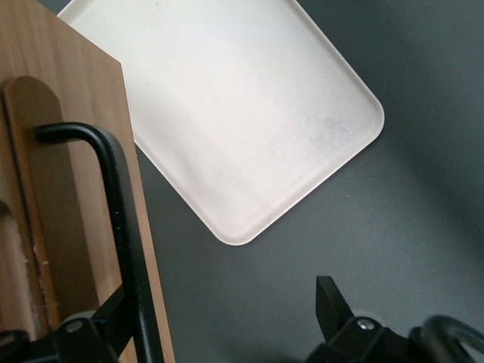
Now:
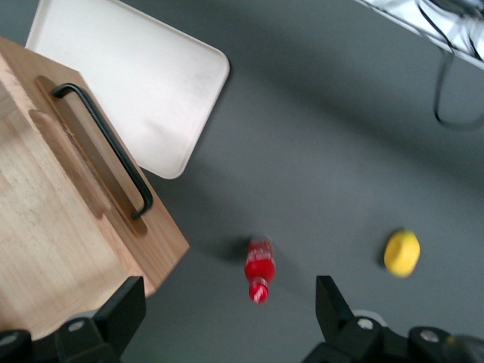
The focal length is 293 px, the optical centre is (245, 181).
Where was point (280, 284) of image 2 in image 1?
out of view
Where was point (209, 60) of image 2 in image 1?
[356, 108]
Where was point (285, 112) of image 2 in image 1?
[425, 222]
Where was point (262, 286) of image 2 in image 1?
out of view
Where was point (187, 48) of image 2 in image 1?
[333, 78]
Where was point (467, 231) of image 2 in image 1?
out of view
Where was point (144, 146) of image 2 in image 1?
[208, 182]
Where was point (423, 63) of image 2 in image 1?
out of view
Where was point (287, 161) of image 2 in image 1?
[396, 286]
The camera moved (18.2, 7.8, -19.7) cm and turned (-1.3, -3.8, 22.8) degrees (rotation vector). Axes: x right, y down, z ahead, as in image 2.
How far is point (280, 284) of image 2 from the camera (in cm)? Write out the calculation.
In image 1: out of view, so can't triangulate
Depth ≈ 61.2 cm
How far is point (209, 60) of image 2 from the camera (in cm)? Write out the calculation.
In image 1: (356, 108)
Lens distortion: small
Without the rotation = (356, 108) rotated by (1.3, 3.8, -22.8) degrees = (339, 57)
Disparity in x = 339 - 209 = 130 px
Pixels from centre = 339 - 245 = 94 px
Depth = (focal length * move right - pixels from centre * move ahead) / disparity = (293 * 18.2 - 94 * (-19.7)) / 130 = (5332.6 - (-1851.8)) / 130 = 7184.4 / 130 = 55.3 cm
